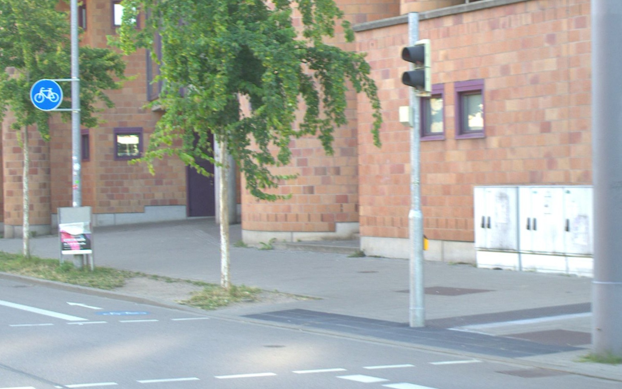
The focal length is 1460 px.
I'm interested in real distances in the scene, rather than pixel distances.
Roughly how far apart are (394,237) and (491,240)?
3.77 meters

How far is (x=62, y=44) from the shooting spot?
28.9m

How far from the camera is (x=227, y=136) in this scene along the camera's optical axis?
2109cm

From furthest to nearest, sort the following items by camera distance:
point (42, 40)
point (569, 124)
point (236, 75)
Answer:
point (42, 40) > point (569, 124) > point (236, 75)

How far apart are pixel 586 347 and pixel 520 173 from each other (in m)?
9.63

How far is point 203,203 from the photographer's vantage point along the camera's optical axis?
45.2 meters

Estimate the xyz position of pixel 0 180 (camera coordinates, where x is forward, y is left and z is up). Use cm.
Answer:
(4488, 958, 43)

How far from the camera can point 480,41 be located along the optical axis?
25.6 metres

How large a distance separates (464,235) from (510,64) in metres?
3.27

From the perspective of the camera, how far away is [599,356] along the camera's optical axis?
1424 cm

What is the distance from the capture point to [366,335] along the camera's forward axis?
17049 mm

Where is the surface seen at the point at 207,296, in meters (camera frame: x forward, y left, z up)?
(24.12, 1.72, -1.67)

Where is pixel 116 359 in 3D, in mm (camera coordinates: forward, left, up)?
(14924, 1996, -1676)

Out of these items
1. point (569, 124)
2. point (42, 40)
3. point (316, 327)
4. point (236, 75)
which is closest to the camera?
point (316, 327)

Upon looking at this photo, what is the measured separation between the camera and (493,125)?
990 inches

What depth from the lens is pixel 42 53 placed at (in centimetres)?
2916

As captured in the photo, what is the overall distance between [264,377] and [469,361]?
90.0 inches

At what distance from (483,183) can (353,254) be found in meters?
4.83

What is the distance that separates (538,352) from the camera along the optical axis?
14892 millimetres

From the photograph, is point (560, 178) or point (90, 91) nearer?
point (560, 178)

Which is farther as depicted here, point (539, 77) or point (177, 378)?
point (539, 77)

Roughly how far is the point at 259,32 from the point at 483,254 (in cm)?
726

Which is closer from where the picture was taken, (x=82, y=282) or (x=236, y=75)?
(x=236, y=75)
